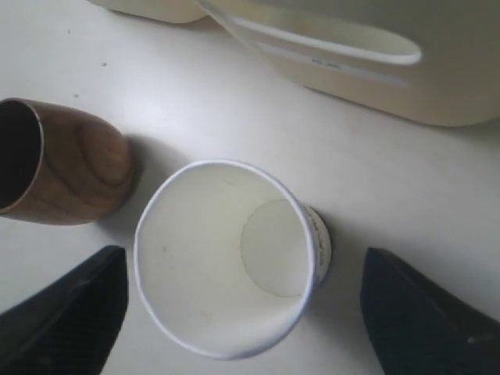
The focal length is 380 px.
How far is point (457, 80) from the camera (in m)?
0.119
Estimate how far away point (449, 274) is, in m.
0.184
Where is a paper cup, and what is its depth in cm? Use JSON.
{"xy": [233, 255], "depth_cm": 22.3}
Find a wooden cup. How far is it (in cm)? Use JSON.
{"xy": [66, 168], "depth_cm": 21.1}
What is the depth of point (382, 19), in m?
0.088
